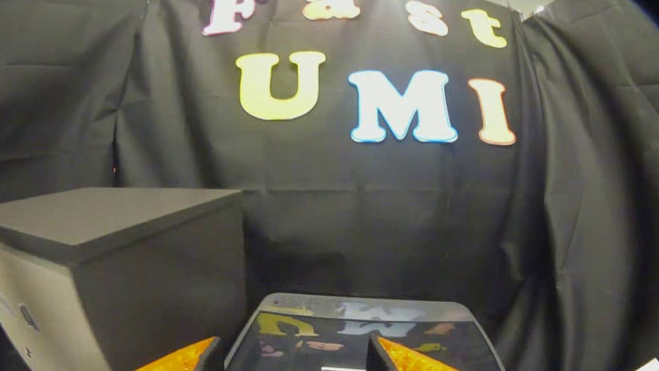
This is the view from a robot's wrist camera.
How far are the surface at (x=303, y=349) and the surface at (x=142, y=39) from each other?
About 136.0 centimeters.
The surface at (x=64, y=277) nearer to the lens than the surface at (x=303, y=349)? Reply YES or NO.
YES
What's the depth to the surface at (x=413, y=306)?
The surface at (x=413, y=306) sits about 48.2 centimeters away.
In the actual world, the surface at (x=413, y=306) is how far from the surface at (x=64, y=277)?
It's about 51.9 centimeters.
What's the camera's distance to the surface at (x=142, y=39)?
That's 91.9 centimeters.
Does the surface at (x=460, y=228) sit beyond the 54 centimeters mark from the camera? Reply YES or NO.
YES
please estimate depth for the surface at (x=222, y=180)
Its depth is about 99.9 centimeters.
